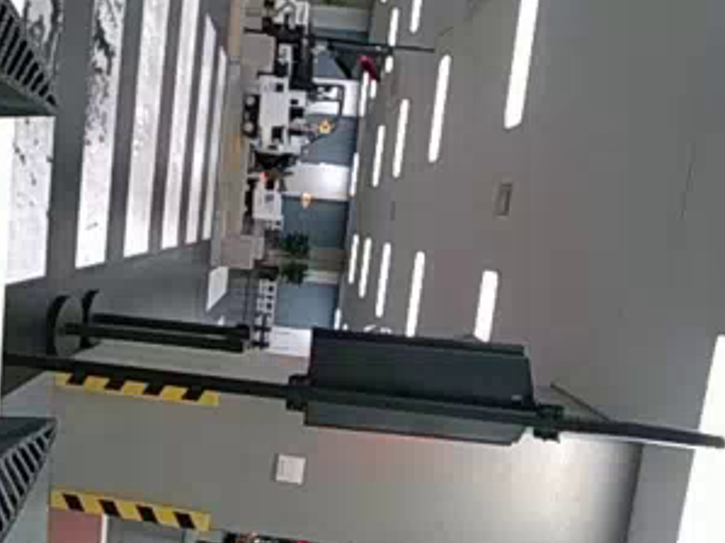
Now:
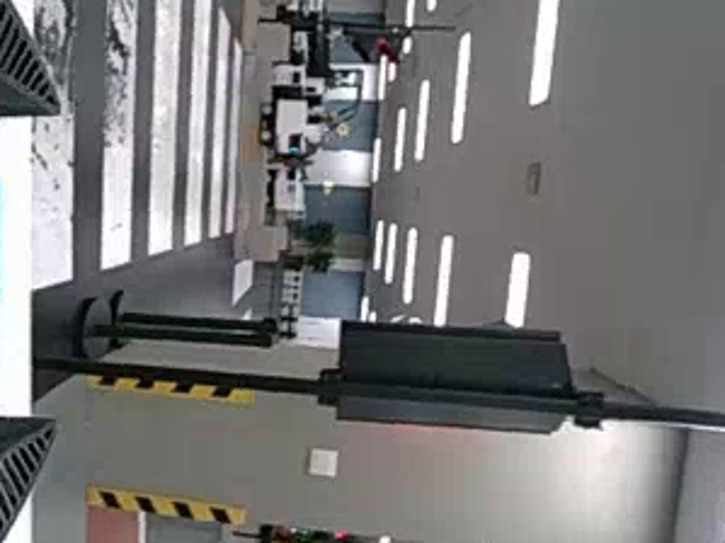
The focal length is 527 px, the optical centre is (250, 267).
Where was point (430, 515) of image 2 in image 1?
[393, 524]
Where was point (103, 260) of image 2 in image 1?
[77, 258]
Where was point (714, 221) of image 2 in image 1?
[670, 247]
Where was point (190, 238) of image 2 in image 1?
[166, 242]
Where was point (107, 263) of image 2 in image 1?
[82, 261]
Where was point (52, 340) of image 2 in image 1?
[23, 336]
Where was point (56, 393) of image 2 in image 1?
[25, 390]
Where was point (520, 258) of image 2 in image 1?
[488, 275]
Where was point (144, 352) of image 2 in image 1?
[115, 353]
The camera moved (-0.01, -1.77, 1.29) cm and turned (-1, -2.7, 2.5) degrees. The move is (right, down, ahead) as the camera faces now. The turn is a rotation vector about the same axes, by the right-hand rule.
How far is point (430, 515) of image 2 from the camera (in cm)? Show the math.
Match in image 1: (393, 524)
Lens distortion: small
Corrected for the turn = (393, 524) rotated by (1, 2.7, -2.5) degrees = (430, 509)
Disparity in y = 509 - 515 = -6 px, too small to triangulate
Estimated depth ≈ 238.4 cm
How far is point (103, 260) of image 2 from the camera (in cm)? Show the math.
Match in image 1: (77, 258)
Lens distortion: small
Corrected for the turn = (77, 258) rotated by (1, 2.7, -2.5) degrees = (104, 256)
Disparity in y = 256 - 260 = -4 px, too small to triangulate
Estimated depth ≈ 264.9 cm
